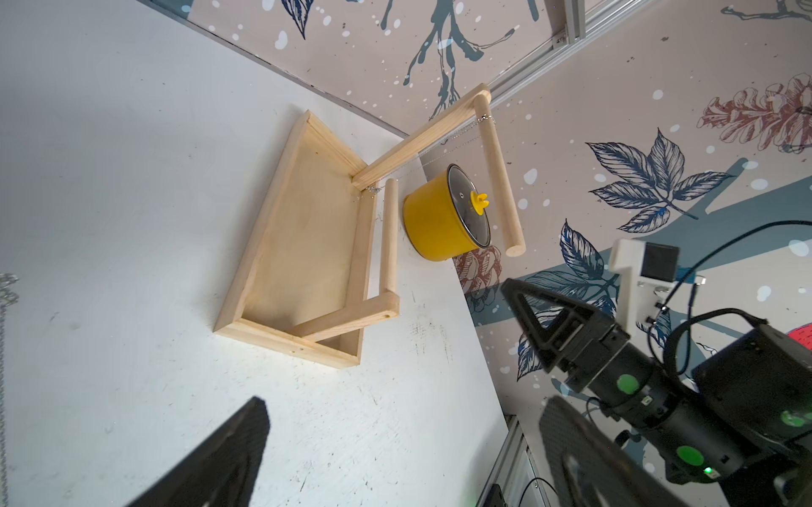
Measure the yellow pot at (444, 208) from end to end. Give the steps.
True size ~ 17.0 cm
Opposite edges: (413, 245), (484, 194)
Apparent size = sqrt((484 - 413)**2 + (245 - 194)**2) = 87 px
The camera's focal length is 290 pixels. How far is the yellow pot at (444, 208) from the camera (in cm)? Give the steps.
Distance from the camera = focal length * true size / apparent size = 290 * 17.0 / 87 = 56.7 cm
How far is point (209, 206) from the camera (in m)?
0.29
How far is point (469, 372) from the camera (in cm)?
60.0
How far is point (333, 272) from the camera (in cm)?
39.6
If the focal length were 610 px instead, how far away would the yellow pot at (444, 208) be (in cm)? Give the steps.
Distance from the camera = focal length * true size / apparent size = 610 * 17.0 / 87 = 119.2 cm
